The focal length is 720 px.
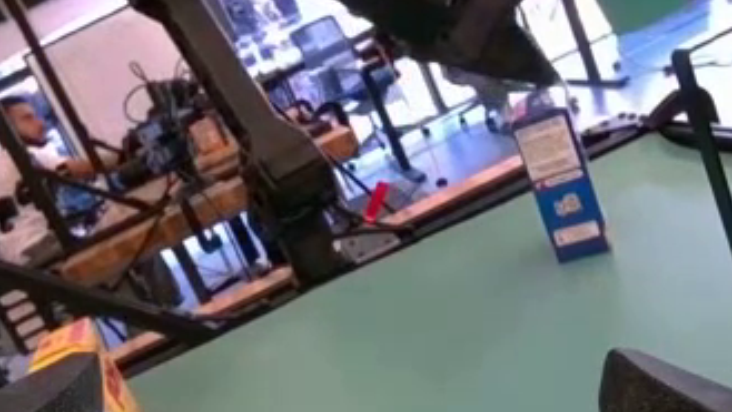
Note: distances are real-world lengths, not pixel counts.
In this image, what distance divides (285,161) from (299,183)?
0.026m

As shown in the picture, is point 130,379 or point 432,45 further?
point 130,379

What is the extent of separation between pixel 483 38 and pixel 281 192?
0.285 m

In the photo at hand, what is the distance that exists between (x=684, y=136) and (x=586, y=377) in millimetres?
387

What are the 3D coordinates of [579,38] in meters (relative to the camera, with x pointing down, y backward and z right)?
(-0.761, -3.530, 0.973)

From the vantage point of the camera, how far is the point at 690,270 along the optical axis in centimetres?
51.1

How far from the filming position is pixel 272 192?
0.697m

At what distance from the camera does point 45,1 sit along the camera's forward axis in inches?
117.00

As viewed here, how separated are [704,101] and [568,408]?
0.644ft

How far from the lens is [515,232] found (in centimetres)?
70.6

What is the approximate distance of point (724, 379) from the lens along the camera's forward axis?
394 mm

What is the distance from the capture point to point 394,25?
0.523m

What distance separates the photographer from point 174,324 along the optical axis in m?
0.740

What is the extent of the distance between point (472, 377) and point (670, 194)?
27.1 cm

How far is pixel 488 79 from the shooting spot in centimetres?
50.5

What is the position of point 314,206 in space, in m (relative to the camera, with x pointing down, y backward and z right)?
(0.001, -0.737, -0.054)

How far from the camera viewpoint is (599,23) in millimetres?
3573

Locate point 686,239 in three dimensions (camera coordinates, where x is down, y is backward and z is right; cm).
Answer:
(2.6, -55.5, 23.4)

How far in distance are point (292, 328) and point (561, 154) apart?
300 mm
